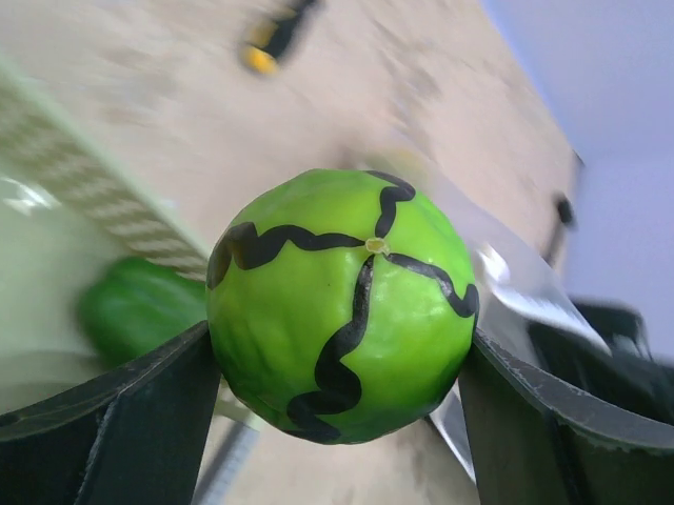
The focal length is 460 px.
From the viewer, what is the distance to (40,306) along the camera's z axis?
262 mm

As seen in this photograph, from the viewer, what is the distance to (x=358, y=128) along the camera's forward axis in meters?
0.454

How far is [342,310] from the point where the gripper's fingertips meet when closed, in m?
0.053

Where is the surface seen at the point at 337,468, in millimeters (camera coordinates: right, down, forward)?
(1, 209, 436)

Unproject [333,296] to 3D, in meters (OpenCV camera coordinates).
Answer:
(-0.001, 0.009, 0.097)

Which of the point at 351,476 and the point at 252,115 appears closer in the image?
the point at 252,115

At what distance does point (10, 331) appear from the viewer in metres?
0.253

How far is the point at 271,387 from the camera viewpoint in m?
0.105

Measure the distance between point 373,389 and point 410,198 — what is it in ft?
0.151

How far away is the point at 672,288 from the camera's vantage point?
2.601 feet

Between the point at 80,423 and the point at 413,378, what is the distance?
2.57 inches

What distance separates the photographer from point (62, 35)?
0.273 metres

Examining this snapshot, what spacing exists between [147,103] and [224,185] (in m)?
0.075

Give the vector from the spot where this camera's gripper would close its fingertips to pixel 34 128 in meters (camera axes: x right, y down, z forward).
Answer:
(-0.140, -0.082, 0.066)

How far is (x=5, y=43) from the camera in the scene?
25.4 centimetres

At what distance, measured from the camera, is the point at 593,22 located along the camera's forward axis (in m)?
0.636

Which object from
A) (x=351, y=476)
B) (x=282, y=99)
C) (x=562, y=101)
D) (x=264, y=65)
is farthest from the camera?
(x=562, y=101)

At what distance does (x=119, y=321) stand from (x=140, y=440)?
16.8 centimetres

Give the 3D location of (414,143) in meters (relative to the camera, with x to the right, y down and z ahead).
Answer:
(0.090, -0.126, 0.521)

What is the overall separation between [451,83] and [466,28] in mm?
93

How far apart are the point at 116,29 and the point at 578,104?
78.9cm

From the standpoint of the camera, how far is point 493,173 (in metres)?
0.664

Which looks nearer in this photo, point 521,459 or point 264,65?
point 521,459

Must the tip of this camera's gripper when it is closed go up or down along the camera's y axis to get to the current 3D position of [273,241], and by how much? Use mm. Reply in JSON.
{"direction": "up", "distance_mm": 28}

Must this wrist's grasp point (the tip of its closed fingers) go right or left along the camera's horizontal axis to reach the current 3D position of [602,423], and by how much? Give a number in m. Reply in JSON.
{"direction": "right", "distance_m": 0.039}

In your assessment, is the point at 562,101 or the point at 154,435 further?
the point at 562,101

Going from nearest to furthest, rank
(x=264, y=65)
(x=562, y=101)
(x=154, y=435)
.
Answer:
(x=154, y=435) → (x=264, y=65) → (x=562, y=101)
